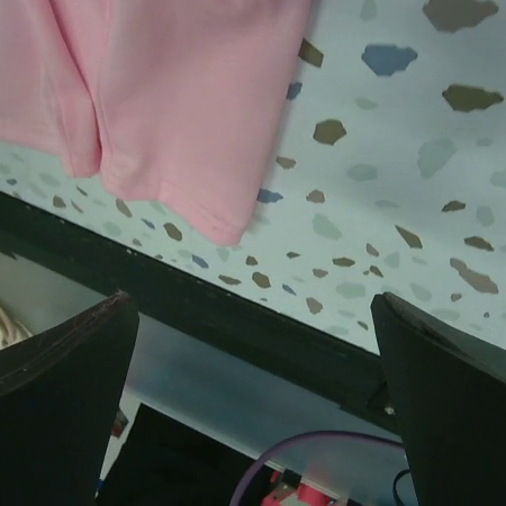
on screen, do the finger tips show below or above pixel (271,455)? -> In the image, the finger tips are above pixel (271,455).
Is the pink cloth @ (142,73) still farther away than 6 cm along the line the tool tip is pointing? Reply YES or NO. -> YES
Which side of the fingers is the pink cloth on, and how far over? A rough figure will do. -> The horizontal offset in the image from the tool tip to the pink cloth is 5 cm left.
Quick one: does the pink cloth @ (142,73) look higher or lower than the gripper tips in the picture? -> The pink cloth @ (142,73) is higher in the picture.
